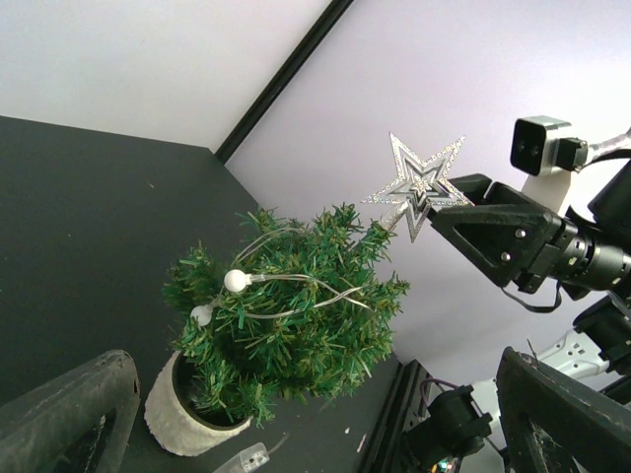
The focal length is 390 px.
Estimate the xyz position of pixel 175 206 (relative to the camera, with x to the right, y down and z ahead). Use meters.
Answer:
(-0.256, -0.059, 0.696)

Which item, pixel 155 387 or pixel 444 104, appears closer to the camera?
pixel 155 387

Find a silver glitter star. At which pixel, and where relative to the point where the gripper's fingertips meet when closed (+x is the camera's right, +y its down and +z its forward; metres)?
(419, 182), offset (0.080, -0.077, 0.208)

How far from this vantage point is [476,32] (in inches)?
31.88

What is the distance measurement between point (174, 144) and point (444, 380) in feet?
2.775

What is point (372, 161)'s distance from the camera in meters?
0.933

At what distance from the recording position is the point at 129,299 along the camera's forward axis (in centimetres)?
47.9

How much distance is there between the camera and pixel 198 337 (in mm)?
284

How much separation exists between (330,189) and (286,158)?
0.482ft

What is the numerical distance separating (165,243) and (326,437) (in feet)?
1.227

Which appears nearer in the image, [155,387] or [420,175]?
[420,175]

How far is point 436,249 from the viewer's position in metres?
0.903

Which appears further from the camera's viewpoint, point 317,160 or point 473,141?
point 317,160

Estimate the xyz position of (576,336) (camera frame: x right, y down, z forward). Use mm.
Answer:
(388, 146, 573)

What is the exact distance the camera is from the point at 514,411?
0.285 feet

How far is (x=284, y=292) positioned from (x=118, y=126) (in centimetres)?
62.2

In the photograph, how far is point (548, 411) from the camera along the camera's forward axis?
0.074 m

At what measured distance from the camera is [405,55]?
2.870 feet
